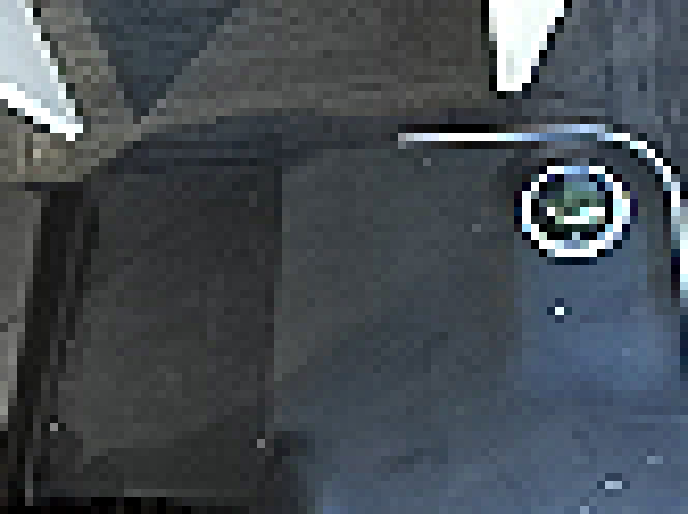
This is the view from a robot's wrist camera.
### Distance, the spot at x=650, y=178 to the spot at x=111, y=261?
a. 14 inches b. 8 inches
a

### What's the distance to the spot at x=111, y=261 from the camera position?
a. 21 inches b. 82 inches c. 52 inches d. 33 inches
a

### Which of the spot at x=501, y=269 and the spot at x=269, y=12 is at the front, depth-wise?
a. the spot at x=501, y=269 b. the spot at x=269, y=12
a

### Estimate how far from the lens the spot at x=327, y=352 is.
a. 29 inches b. 17 inches
b

